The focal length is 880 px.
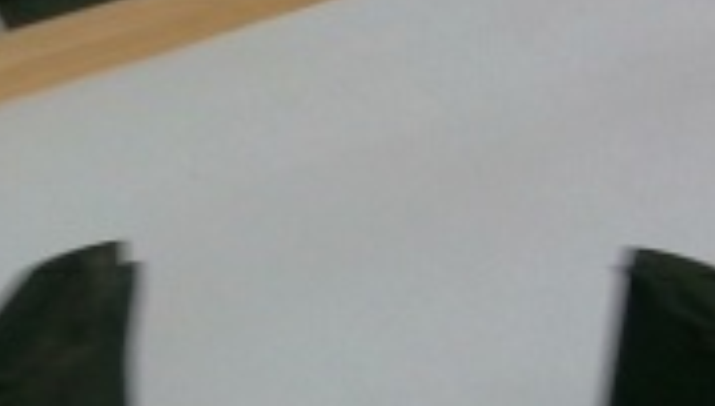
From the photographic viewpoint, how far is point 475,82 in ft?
1.224

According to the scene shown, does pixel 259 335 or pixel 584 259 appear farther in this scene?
pixel 584 259

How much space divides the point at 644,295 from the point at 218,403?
169 millimetres

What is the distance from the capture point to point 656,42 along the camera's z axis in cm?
39.9

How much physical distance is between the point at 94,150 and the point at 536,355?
185 mm

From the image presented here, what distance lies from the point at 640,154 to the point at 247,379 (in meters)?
0.176

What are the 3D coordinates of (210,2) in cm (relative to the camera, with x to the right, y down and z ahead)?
(-7.8, -10.5, 46.7)

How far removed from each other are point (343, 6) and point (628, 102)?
0.141 meters

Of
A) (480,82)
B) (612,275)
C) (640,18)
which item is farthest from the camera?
(640,18)

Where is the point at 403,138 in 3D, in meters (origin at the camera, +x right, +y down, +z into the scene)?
(0.017, -0.024, 0.343)

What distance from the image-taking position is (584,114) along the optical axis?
1.169ft

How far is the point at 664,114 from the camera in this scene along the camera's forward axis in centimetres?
35.6

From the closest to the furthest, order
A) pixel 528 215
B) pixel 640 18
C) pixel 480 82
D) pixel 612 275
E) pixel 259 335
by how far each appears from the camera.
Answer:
pixel 259 335, pixel 612 275, pixel 528 215, pixel 480 82, pixel 640 18

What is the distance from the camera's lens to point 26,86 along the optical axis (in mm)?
404

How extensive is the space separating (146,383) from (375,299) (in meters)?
0.076

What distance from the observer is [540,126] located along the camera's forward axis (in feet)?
1.147

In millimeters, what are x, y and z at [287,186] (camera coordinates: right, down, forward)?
(-26, -5, 319)

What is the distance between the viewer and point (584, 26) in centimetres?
41.0

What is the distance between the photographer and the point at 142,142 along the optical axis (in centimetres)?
33.9

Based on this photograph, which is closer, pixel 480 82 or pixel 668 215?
pixel 668 215

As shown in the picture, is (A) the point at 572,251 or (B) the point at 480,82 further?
(B) the point at 480,82

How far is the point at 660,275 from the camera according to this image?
97 mm

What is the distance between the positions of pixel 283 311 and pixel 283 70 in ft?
0.466
